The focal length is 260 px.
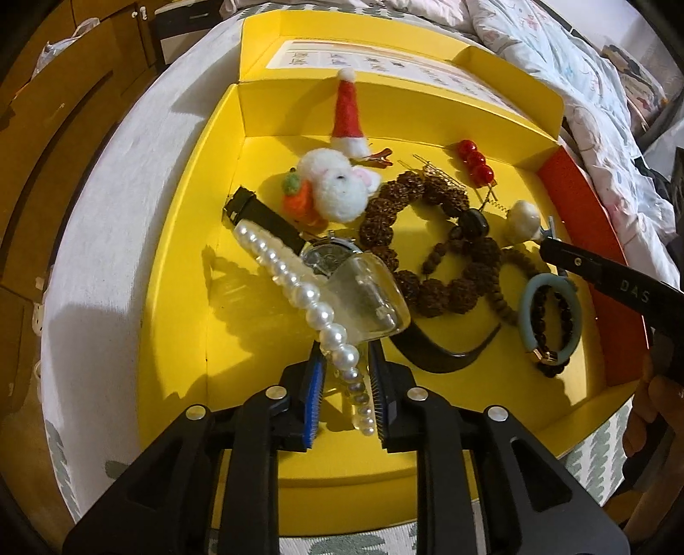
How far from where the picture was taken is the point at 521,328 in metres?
0.124

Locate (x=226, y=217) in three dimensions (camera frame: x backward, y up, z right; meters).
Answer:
(-0.155, 0.039, -0.075)

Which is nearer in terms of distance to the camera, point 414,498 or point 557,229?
point 414,498

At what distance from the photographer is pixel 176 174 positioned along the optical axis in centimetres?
15.4

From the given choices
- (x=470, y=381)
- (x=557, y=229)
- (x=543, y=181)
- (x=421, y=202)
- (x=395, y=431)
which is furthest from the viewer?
(x=543, y=181)

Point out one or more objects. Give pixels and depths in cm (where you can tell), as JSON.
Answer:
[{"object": "bunny clip", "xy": [338, 188], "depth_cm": 12.9}, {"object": "brown bead bracelet", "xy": [398, 222]}, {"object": "watch", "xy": [329, 254], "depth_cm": 12.9}, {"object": "yellow box", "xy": [179, 256], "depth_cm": 10.0}, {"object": "Santa hat clip", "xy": [349, 115], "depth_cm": 15.9}]

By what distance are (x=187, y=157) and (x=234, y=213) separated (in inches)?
3.01

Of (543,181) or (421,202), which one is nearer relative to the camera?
(421,202)

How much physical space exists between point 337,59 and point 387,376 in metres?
0.264

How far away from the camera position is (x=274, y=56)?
183 millimetres

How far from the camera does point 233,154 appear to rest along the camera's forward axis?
16.6 cm

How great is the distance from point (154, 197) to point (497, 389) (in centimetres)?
26.0

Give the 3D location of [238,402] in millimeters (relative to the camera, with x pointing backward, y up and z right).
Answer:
(-115, -63, -53)

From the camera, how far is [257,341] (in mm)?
129

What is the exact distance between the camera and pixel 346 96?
153mm

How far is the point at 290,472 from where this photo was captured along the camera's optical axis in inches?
4.06

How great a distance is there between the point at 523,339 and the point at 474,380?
0.037 m

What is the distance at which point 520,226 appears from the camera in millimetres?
152
